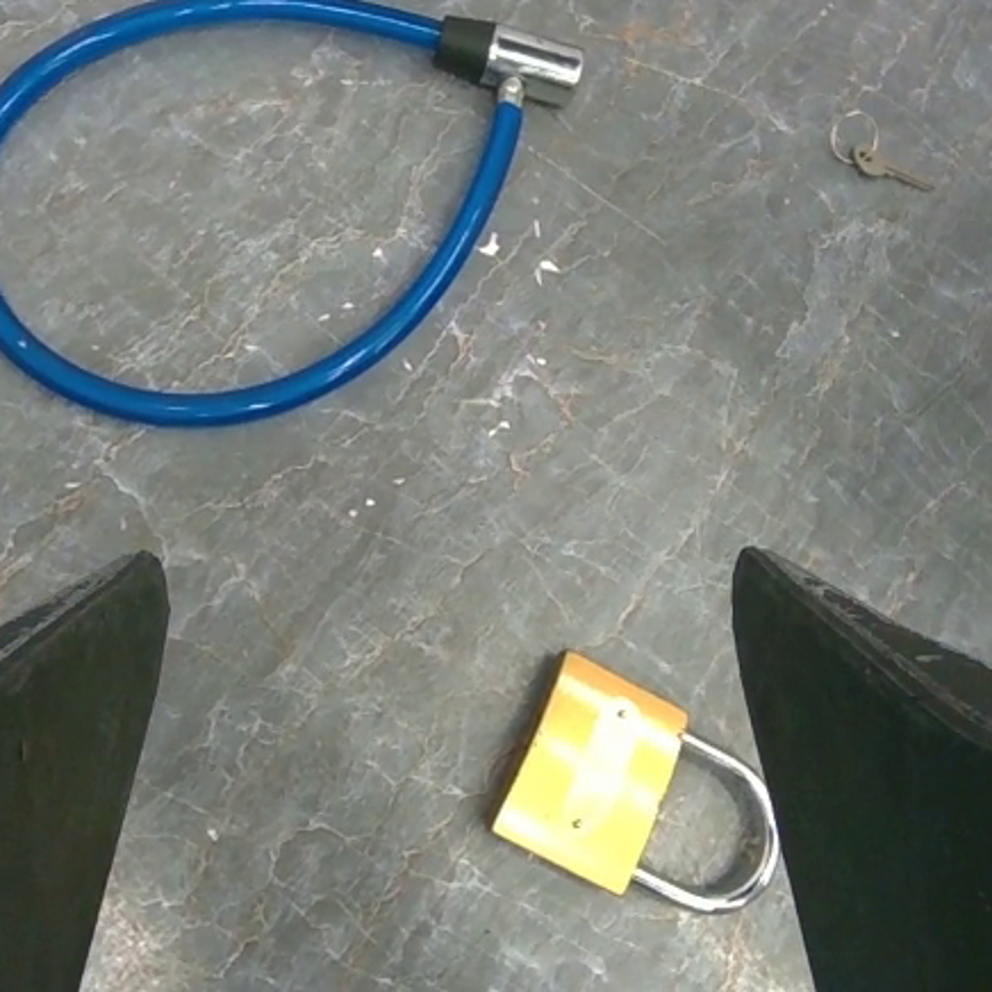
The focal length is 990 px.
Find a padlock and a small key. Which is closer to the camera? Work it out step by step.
Padlock: at (579, 811), depth ≈ 32.5 cm
Small key: at (865, 160), depth ≈ 45.7 cm
Depths: 32.5 < 45.7
Answer: padlock
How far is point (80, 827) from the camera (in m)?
0.115
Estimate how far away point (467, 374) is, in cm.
38.0
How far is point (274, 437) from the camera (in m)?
0.356
